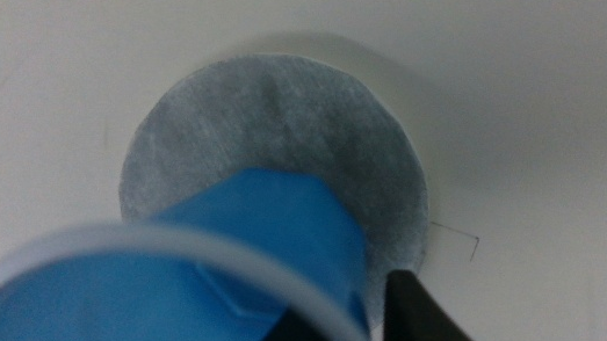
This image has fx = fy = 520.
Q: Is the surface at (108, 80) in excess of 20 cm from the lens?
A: No.
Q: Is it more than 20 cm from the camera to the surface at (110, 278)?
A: No.
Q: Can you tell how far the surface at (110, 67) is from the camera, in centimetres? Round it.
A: It's roughly 16 cm from the lens.
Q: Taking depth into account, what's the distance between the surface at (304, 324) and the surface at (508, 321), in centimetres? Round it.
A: The distance is about 8 cm.
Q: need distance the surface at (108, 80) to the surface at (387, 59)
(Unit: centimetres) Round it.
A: Estimated: 8 cm.
